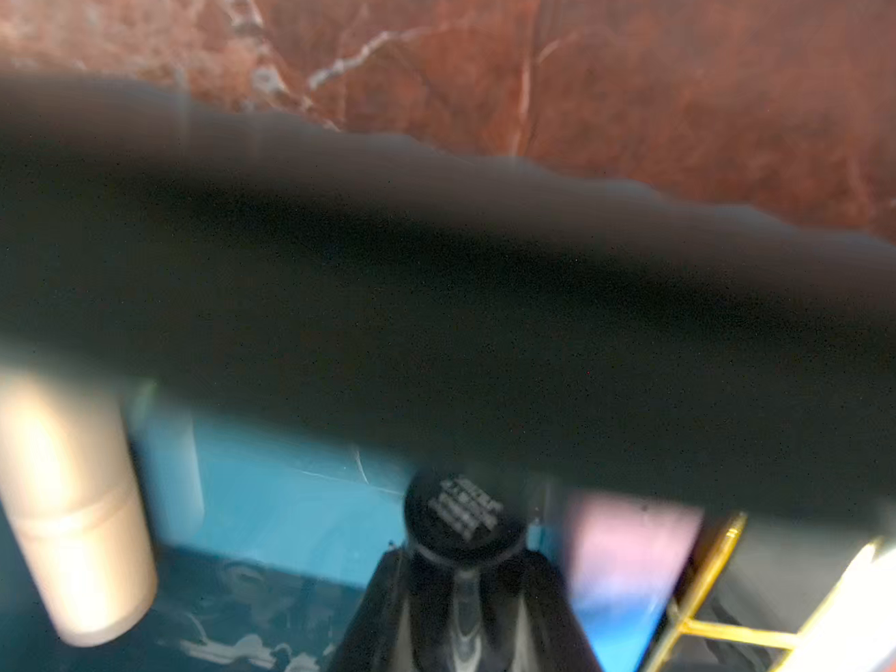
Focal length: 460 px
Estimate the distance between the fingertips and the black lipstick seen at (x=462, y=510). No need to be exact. roughly 3 centimetres
